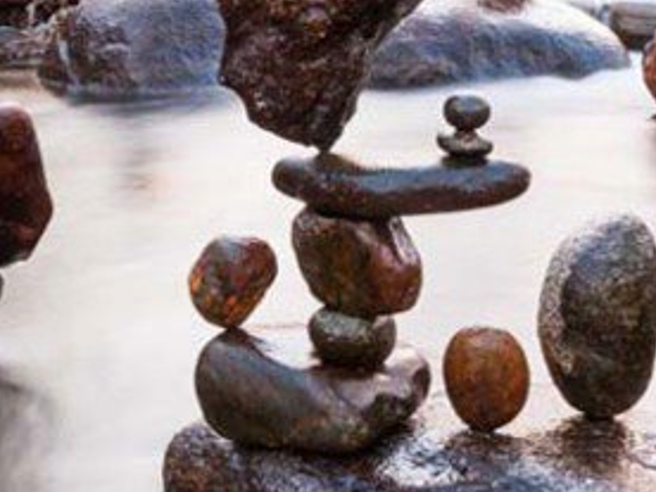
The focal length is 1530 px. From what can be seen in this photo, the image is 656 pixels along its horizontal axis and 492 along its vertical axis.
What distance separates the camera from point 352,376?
235cm

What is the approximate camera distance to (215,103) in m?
6.39

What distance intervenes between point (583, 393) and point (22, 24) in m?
6.56

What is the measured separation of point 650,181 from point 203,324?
2.01 meters

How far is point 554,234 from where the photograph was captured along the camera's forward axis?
14.2 ft

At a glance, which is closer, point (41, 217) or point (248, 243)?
point (248, 243)

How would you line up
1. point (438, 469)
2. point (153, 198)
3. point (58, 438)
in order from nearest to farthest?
point (438, 469) → point (58, 438) → point (153, 198)

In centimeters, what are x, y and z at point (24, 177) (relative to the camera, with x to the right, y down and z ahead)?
(-62, -14, 318)

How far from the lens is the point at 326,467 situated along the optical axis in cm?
231

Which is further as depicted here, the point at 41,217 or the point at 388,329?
the point at 41,217

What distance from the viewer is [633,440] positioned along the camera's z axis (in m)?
2.34

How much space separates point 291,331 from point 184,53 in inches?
172

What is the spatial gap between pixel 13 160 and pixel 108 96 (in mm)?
3509

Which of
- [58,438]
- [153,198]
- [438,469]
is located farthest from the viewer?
[153,198]

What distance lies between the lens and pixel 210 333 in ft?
11.4

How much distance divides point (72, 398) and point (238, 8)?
3.35ft

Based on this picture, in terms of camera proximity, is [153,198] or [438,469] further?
[153,198]

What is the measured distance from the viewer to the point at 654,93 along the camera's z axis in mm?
6024

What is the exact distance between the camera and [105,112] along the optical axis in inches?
246

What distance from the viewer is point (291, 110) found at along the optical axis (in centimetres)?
236

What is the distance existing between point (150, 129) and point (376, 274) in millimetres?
3707

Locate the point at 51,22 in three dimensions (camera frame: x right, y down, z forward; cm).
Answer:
(-145, -118, 811)

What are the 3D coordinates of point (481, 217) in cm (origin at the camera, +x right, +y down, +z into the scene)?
(45, -8, 450)
